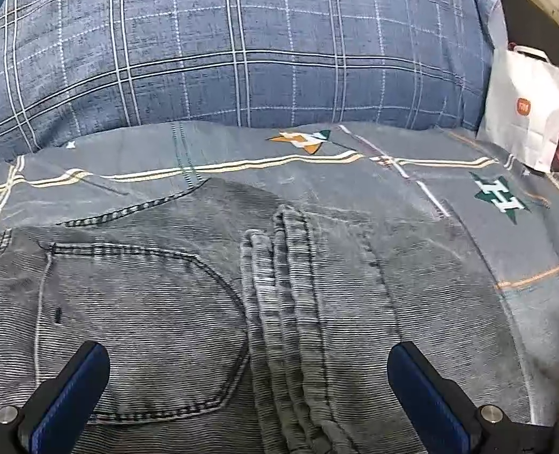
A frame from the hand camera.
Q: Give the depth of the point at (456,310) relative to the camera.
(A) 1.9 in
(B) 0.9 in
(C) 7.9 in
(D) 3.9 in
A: C
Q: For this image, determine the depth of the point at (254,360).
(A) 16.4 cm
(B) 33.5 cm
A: A
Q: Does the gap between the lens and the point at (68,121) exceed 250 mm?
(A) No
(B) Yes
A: B
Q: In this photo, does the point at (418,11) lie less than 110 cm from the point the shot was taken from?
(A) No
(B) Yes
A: B
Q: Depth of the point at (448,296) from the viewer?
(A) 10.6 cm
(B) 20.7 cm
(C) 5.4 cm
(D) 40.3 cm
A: B
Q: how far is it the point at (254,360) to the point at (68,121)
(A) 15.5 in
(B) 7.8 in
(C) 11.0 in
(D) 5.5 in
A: A
